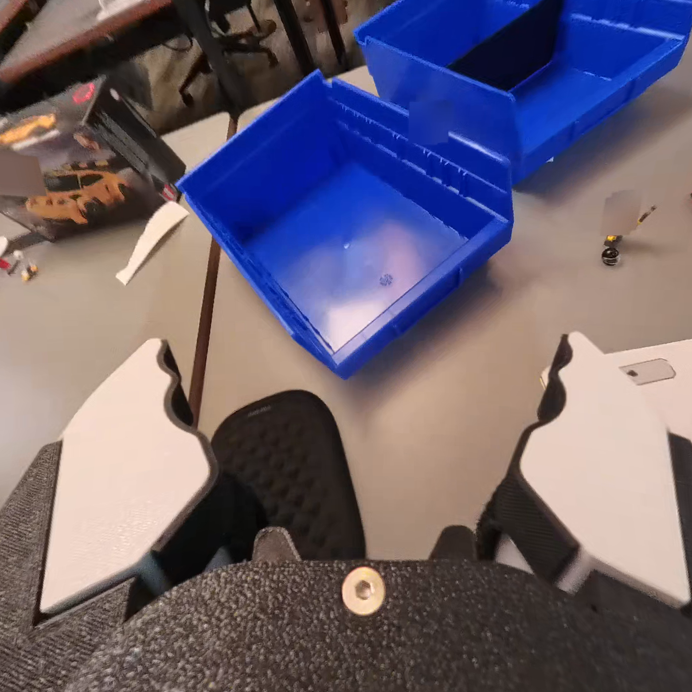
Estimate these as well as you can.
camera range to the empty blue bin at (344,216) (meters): 0.443
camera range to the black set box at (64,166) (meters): 0.486
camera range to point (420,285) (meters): 0.305
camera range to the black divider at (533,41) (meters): 0.413
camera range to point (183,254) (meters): 0.507
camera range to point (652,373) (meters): 0.260
